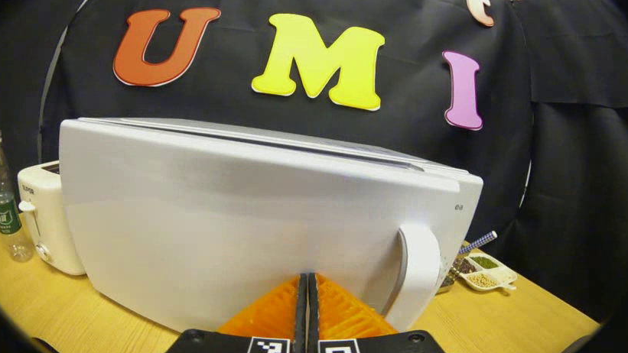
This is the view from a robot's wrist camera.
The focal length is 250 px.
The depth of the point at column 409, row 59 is 582 millimeters.
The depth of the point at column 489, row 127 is 652 millimeters.
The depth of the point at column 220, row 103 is 541 millimeters.
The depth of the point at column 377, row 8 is 554 millimeters.
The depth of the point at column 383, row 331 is 81 millimeters.
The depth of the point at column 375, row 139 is 612 millimeters.
